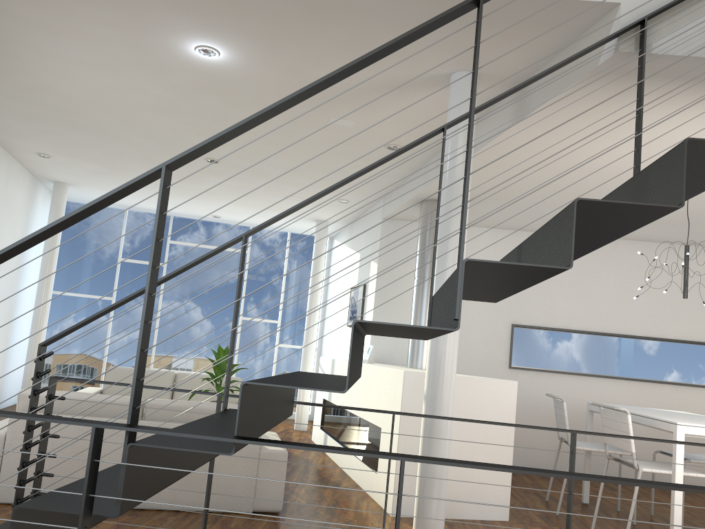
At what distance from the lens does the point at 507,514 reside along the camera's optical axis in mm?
3714

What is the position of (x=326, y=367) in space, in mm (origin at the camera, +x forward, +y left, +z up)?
(5912, 250, -842)

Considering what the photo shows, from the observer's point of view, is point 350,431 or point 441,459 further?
point 350,431

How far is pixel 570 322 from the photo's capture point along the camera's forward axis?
5587 millimetres

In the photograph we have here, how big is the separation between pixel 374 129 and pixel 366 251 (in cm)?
226

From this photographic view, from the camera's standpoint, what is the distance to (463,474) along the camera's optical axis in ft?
12.0

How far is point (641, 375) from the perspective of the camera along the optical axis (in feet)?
18.3

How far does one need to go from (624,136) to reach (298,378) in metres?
2.41

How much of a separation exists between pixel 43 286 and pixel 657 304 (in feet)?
19.9

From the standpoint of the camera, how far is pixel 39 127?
471 cm

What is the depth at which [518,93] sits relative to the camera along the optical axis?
3250mm

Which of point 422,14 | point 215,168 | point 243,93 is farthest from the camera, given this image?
point 215,168

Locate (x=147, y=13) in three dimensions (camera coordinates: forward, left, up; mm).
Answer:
(2873, 964, 1257)

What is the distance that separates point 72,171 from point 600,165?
15.9 ft

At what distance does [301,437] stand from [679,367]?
12.1 ft

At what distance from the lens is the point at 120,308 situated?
7.50 m

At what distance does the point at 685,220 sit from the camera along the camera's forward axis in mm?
4797

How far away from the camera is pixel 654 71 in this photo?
254 cm

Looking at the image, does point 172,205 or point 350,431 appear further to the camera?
point 172,205

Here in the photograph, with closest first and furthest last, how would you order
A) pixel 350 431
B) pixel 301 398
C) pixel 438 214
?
pixel 438 214, pixel 350 431, pixel 301 398

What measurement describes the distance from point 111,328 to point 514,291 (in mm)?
6549

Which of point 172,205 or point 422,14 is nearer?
point 422,14

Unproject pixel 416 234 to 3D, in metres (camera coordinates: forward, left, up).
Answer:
(5.75, -0.60, 0.43)
